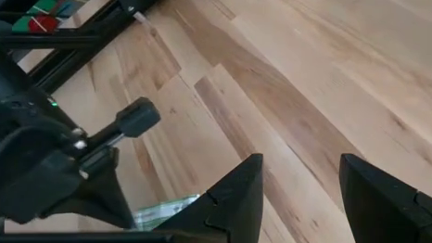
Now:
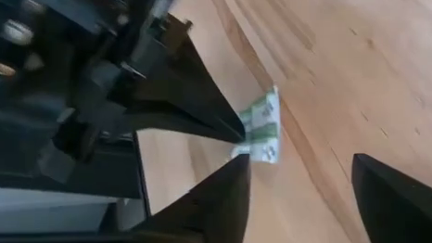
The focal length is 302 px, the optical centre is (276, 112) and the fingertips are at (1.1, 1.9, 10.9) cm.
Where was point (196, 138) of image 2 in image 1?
[91, 219]
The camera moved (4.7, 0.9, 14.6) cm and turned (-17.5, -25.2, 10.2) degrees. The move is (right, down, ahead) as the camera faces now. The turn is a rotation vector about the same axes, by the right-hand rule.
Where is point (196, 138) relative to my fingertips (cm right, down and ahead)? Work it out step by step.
Same point in image 1: (91, 219)
Lens distortion: small
Corrected for the turn = (91, 219) rotated by (17.5, 25.2, -10.2) degrees = (258, 129)
Shift in x = 258 - 196 = 62 px
Pixels from centre = 258 - 276 = -18 px
Depth = (focal length * move right - pixels from centre * move ahead) / shift = (302 * 4.7 - (-18) * 14.6) / 62 = (1419.4 - (-262.8)) / 62 = 1682.2 / 62 = 27.1 cm
Right of the camera = (x - centre x) * depth / focal length = (196 - 276) * 27.1 / 302 = -7.2 cm
Down from the camera = (y - centre y) * depth / focal length = (138 - 112) * 27.1 / 302 = 2.3 cm
Offset = (right, down, depth) - fingertips = (-7.2, 2.3, 27.1) - (1.1, 1.9, 10.9) = (-8.3, 0.4, 16.2) cm
Between the fingers? no
